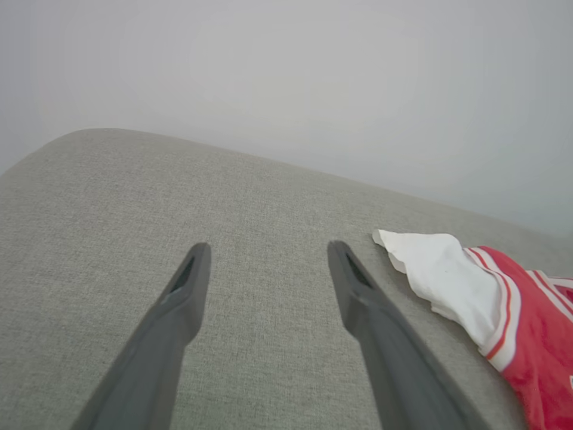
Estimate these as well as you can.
[INFO] 3D dist the spot at (277, 48) to the spot at (530, 384): 50 cm
[INFO] farther one between the spot at (268, 297) and the spot at (180, 168): The spot at (180, 168)
[INFO] sensor-to-spot at (191, 188) distance: 31 cm
[INFO] which nearer the spot at (233, 379) or the spot at (530, 384): The spot at (233, 379)
[INFO] the spot at (419, 363) → the spot at (191, 188) length: 28 cm
